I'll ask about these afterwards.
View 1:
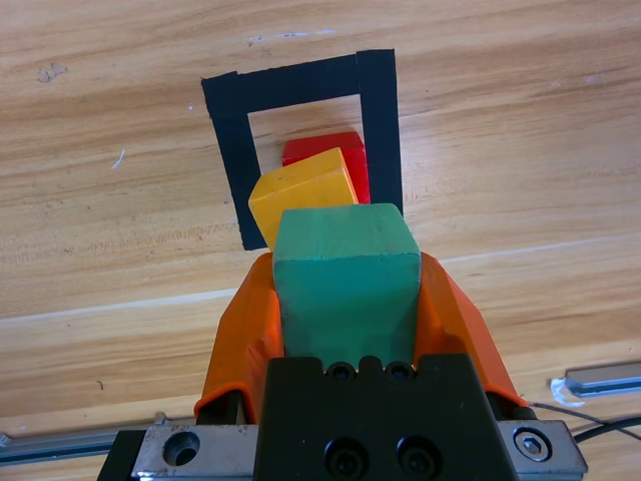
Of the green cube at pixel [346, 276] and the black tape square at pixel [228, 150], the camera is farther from the black tape square.
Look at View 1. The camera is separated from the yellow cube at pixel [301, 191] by 153 millimetres.
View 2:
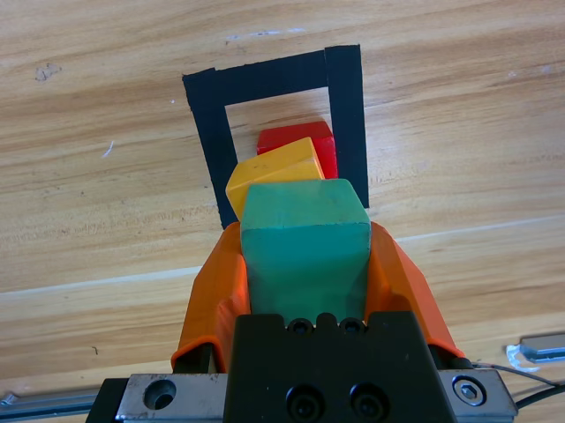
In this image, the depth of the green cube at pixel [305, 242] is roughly 115 millimetres.
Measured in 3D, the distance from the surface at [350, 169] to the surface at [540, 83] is 120 millimetres.
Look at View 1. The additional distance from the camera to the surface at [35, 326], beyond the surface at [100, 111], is 63 millimetres.
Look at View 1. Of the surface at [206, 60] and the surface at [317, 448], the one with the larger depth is the surface at [206, 60].
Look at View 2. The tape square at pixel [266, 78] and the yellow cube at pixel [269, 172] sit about 84 millimetres from each other.
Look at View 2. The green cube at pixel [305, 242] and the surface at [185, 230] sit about 150 millimetres from each other.
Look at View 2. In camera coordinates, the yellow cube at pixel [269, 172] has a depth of 144 millimetres.
